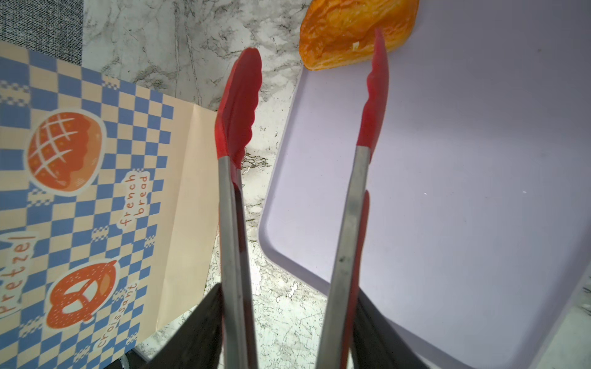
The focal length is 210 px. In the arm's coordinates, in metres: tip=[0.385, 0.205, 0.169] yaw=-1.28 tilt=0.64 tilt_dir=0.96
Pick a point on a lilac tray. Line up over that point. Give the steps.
Lilac tray: at (477, 258)
Going straight down, the gripper lands at: (345, 231)
Error right in the image ≈ 0.115 m
Error up in the image ≈ -0.010 m
Image right, in the arm's axes = (cos(yaw), sin(yaw)) = (cos(-1.28), sin(-1.28)) = (0.287, -0.958)
Image up, in the arm's axes = (-sin(yaw), cos(yaw)) = (0.958, 0.287)
Move = error right × image right + error up × image up = 0.115 × (0.287, -0.958) + (-0.010) × (0.958, 0.287) = (0.023, -0.113) m
Goal = tip + move = (0.385, 0.205) + (0.023, -0.113) = (0.408, 0.092) m
Length of the move = √(0.023² + (-0.113)²) = 0.115 m
Already lined up (within 0.02 m)? 0.115 ≥ 0.02, so no
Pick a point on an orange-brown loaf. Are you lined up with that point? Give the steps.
Orange-brown loaf: at (339, 23)
Going straight down, the gripper lands at: (345, 231)
Error right in the image ≈ 0.004 m
Error up in the image ≈ 0.190 m
Image right, in the arm's axes = (cos(yaw), sin(yaw)) = (cos(-1.28), sin(-1.28)) = (0.287, -0.958)
Image up, in the arm's axes = (-sin(yaw), cos(yaw)) = (0.958, 0.287)
Move = error right × image right + error up × image up = 0.004 × (0.287, -0.958) + 0.190 × (0.958, 0.287) = (0.183, 0.051) m
Goal = tip + move = (0.385, 0.205) + (0.183, 0.051) = (0.568, 0.256) m
Length of the move = √(0.183² + 0.051²) = 0.190 m
Lined up (within 0.02 m)? 0.190 ≥ 0.02, so no
